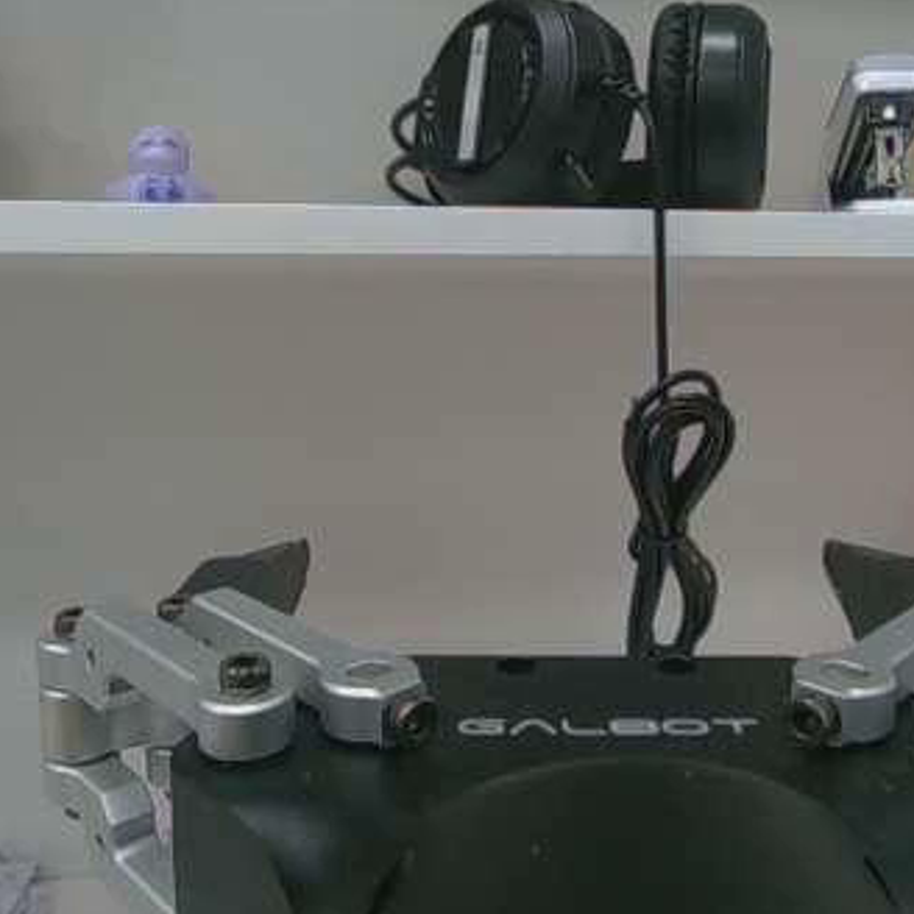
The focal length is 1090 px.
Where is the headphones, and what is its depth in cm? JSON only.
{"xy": [519, 115], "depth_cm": 43.7}
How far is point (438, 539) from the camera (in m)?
0.644
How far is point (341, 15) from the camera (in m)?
0.633
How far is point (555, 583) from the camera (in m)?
0.658
